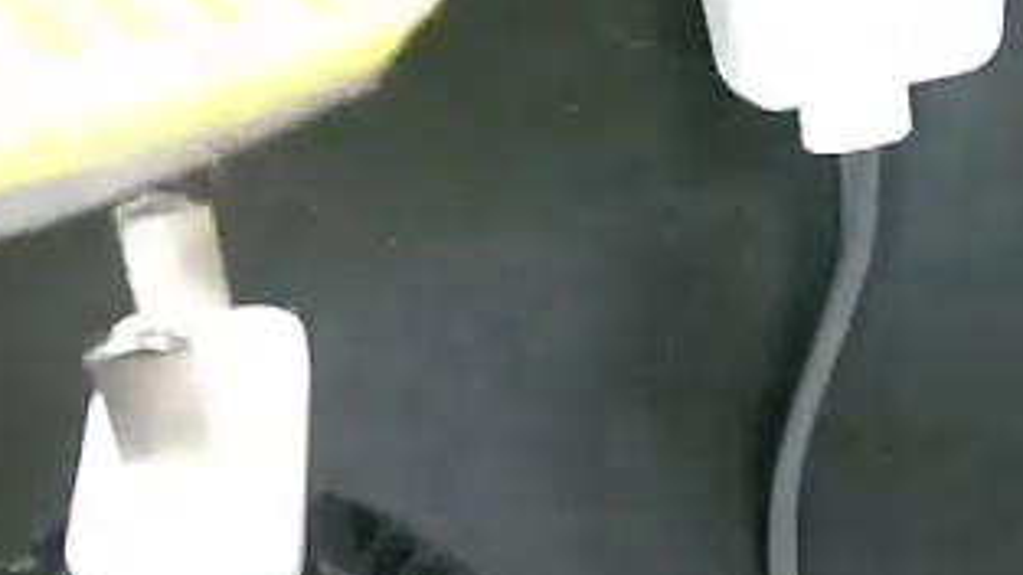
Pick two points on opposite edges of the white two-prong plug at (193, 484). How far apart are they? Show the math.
True size: about 1.8 cm
Opposite edges: (78, 481), (306, 487)
Size in pixels = sqrt((306 - 78)^2 + (487 - 481)^2) = 228 px
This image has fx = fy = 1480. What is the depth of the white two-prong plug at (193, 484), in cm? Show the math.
Depth = focal length * true size / size in pixels = 1480 * 1.8 / 228 = 11.7 cm
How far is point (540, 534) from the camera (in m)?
0.210
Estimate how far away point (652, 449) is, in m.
0.205
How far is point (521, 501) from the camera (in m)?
0.208
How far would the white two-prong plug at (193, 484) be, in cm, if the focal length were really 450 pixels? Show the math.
Depth = focal length * true size / size in pixels = 450 * 1.8 / 228 = 3.6 cm
